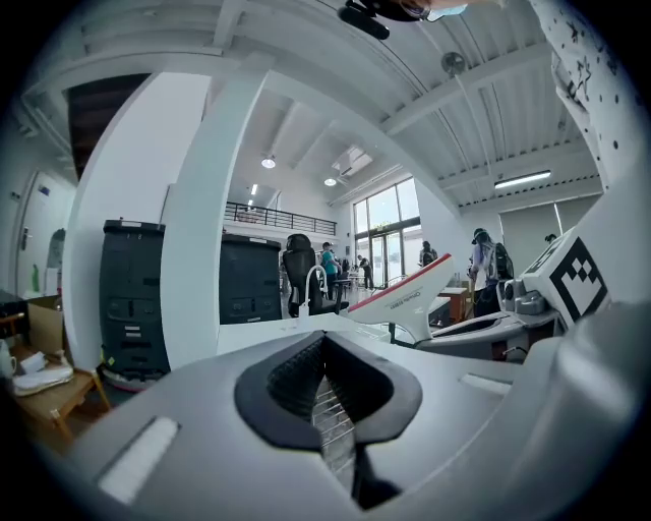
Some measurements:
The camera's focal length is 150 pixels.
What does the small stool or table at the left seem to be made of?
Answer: It seems to be made of wood.
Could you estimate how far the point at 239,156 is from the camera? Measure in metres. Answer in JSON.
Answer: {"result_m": 5.00}
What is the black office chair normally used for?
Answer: Sitting at a desk
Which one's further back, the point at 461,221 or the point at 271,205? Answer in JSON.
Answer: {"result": "point at 271,205"}
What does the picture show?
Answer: A fisheye view of a bright, high-ceilinged indoor space with white walls, large black cases, an office chair, several people and tall windows at the back.
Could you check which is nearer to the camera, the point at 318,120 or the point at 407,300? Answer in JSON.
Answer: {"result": "point at 407,300"}
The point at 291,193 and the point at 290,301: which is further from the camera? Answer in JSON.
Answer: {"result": "point at 291,193"}
